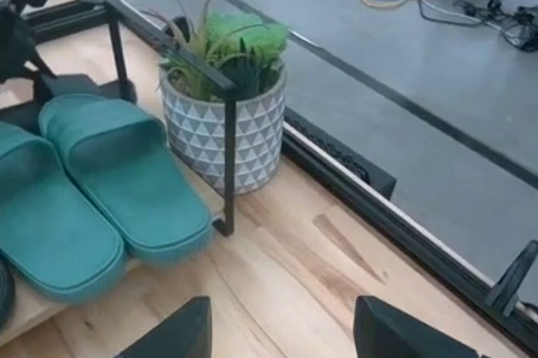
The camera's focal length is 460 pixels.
How far would my fingertips travel in a straight line to get to the teal slide @ [3, 181], in cm? 38.4
